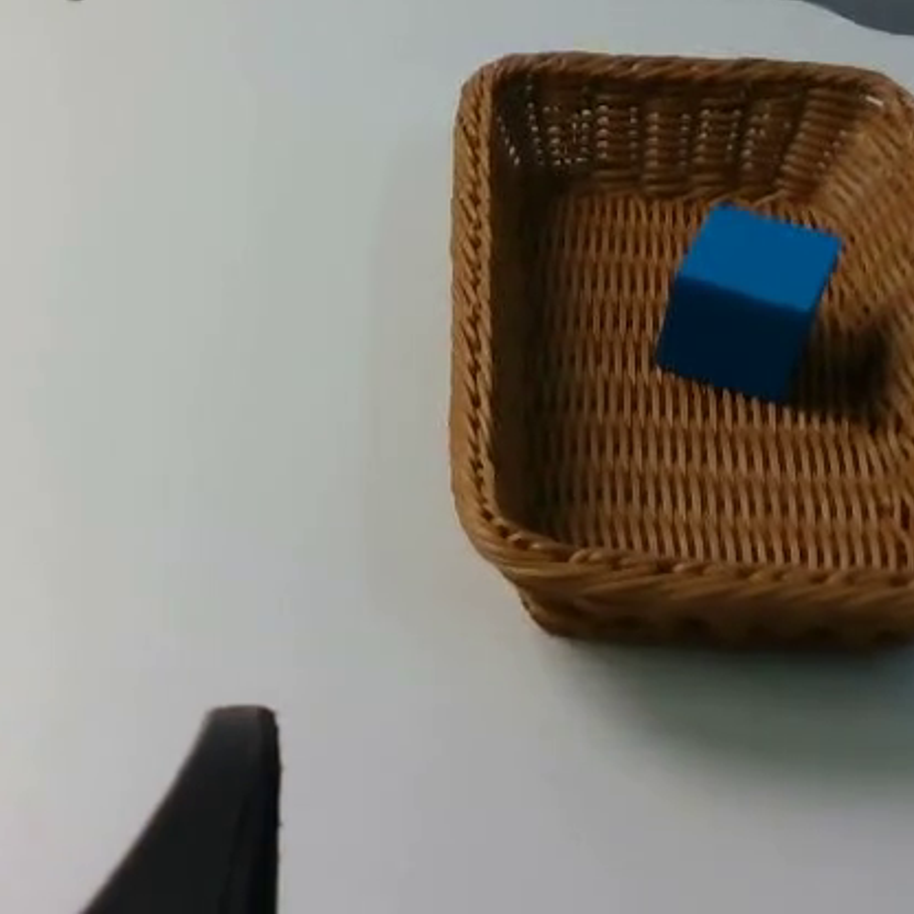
Say how far the basket @ (651, 506) is from the blue cube @ (748, 286). Use cm. Just the number.
9.1
Tell me if the blue cube is wider than 9.3 centimeters. (Y/N)
N
How much distance separates the camera from the blue cube in cm? Just the number.
51.2
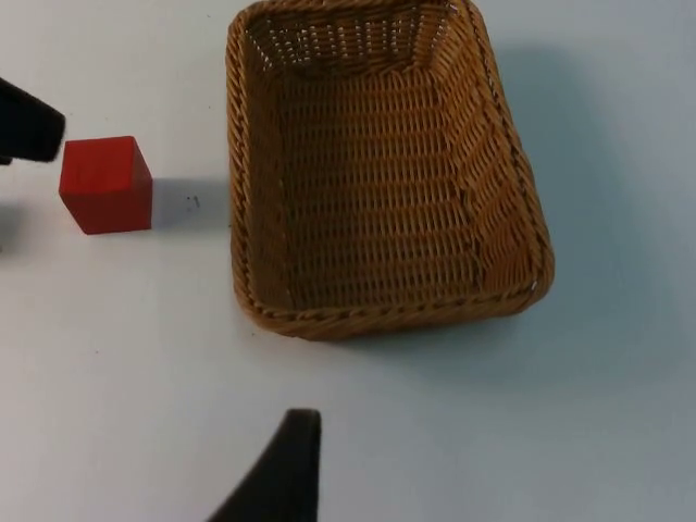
Say how far the basket @ (387, 209) is from the red cube @ (104, 190). Use cm. Just the number.
20.4
Tell me if the red cube is wider than 10 centimeters. (Y/N)
N
How much distance separates the camera from the basket in cm? Just the number.
50.7
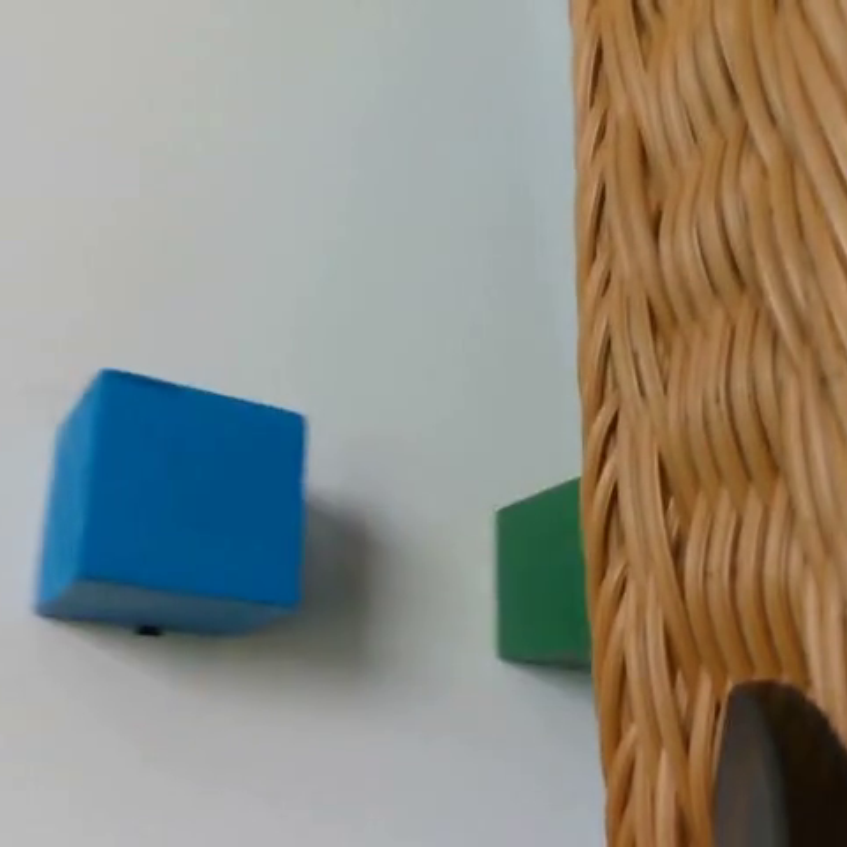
Say how far the blue cube @ (177, 503) is from the green cube @ (542, 600). Use cm. Just the number.
11.7
How much distance separates the camera from the blue cube @ (177, 503) in cm? Just the number.
24.9
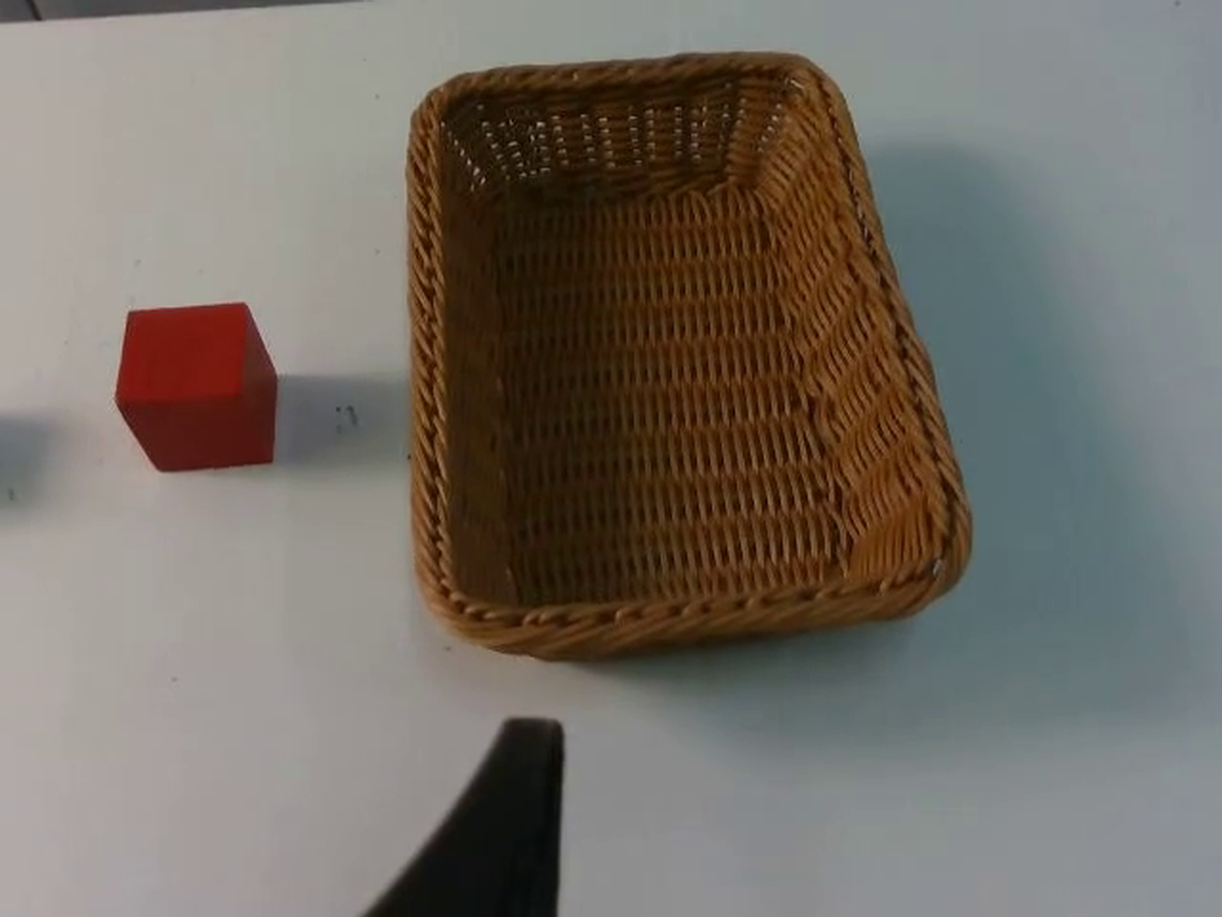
Say how far the basket @ (680, 440) is from the red cube @ (197, 373). Use cm. Just the number.
20.3
How much distance separates the camera from the red cube in cm? Just the number.
47.4
